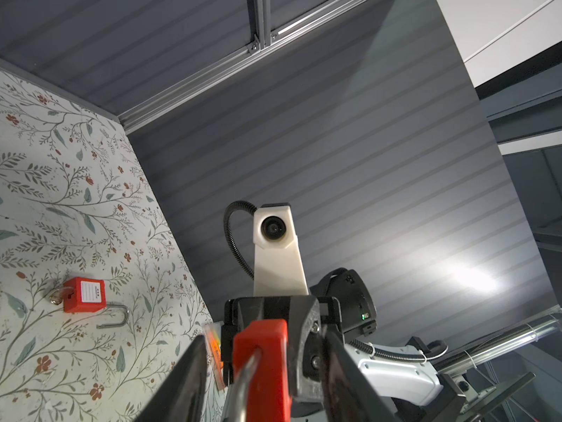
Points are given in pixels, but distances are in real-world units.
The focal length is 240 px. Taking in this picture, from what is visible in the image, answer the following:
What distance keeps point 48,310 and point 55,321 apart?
1.5 centimetres

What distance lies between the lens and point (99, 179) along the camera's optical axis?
44.3cm

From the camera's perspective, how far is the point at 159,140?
26.86 inches

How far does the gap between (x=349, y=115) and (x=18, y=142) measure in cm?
70.8

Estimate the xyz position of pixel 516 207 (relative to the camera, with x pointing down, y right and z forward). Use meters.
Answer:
(-0.010, 0.666, 0.726)

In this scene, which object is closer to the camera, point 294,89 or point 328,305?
point 328,305

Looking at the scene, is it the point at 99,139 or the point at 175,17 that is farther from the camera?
the point at 99,139

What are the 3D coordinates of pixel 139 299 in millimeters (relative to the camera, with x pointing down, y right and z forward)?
(153, -262, 416)

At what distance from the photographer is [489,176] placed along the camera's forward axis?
2.356ft

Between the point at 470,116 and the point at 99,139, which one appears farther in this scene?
the point at 470,116

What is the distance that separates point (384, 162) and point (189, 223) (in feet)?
1.966

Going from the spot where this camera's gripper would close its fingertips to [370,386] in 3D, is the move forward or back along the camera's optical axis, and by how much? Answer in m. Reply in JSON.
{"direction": "back", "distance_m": 0.025}

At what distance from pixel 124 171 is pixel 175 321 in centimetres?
34.8

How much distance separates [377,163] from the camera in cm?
70.8

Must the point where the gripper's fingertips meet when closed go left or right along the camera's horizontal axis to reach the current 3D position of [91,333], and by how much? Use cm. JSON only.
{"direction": "left", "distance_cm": 25.1}

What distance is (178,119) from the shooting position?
68.0cm

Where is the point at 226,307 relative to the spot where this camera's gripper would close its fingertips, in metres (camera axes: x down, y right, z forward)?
(0.029, -0.040, 0.113)

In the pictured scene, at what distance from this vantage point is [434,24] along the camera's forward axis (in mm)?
687

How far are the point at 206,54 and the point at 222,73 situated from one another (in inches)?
2.47

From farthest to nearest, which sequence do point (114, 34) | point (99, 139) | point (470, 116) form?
point (470, 116)
point (99, 139)
point (114, 34)

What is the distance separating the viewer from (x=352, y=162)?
27.78 inches

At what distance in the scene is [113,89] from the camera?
0.549 m

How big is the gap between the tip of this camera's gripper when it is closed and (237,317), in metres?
0.110

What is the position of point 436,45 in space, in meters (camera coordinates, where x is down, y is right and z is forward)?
(-0.427, 0.426, 0.691)

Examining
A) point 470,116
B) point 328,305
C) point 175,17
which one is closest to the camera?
point 328,305

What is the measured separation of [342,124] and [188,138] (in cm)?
45.3

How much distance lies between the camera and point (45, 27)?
1.158ft
